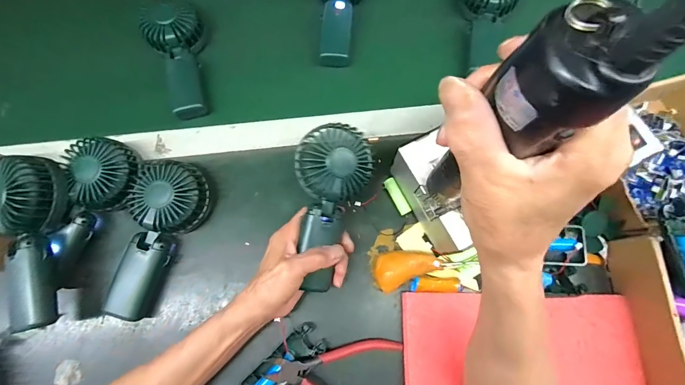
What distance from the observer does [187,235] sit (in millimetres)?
397

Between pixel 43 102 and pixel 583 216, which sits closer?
pixel 583 216

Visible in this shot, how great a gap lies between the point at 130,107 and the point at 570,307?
1463 millimetres

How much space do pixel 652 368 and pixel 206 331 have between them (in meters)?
0.469

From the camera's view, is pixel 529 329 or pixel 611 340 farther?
pixel 611 340

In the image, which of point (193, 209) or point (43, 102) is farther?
point (43, 102)

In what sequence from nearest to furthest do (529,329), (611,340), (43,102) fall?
1. (529,329)
2. (611,340)
3. (43,102)

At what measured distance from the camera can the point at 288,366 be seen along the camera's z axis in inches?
13.30

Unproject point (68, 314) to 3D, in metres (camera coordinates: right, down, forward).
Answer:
(-0.317, 0.141, 0.367)

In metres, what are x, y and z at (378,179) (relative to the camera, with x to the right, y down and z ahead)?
(0.047, -0.017, 0.413)

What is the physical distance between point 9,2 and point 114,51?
32.7cm

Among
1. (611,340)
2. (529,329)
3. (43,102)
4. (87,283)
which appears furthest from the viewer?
(43,102)

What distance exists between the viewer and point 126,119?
1.271 meters

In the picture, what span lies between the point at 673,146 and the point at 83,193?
0.712 metres

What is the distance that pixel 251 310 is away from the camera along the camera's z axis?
0.317 meters

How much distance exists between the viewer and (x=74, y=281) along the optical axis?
0.378 metres

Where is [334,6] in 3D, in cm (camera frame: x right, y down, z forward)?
(-1.2, -26.8, 45.7)

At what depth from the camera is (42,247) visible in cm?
33.8

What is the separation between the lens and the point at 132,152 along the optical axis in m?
0.394

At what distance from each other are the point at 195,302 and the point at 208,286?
2.2 cm

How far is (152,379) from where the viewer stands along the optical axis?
0.305 m

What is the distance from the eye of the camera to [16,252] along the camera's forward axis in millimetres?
324

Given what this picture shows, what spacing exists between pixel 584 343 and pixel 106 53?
4.567 ft
